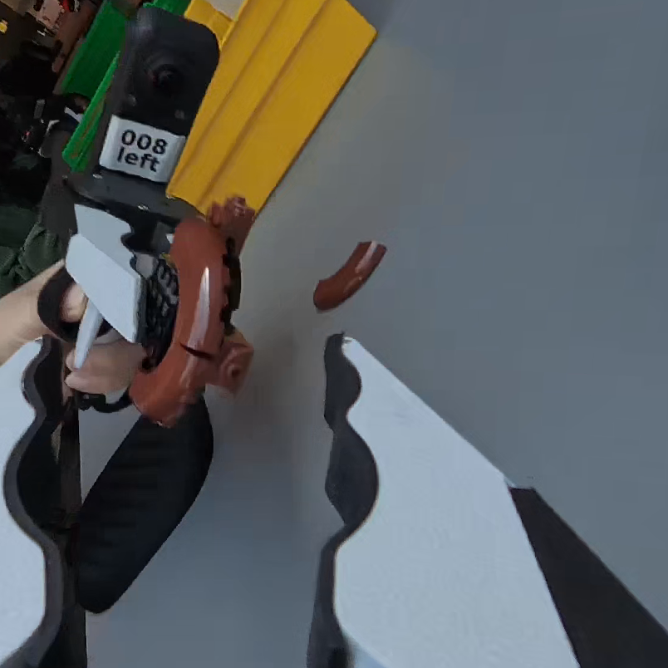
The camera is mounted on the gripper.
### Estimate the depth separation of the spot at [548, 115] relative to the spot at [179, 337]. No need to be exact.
15 centimeters

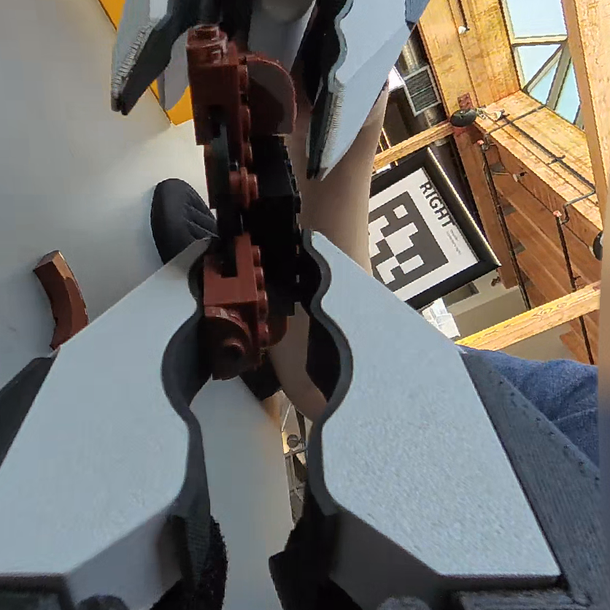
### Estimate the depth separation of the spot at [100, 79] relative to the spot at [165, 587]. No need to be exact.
34 centimeters

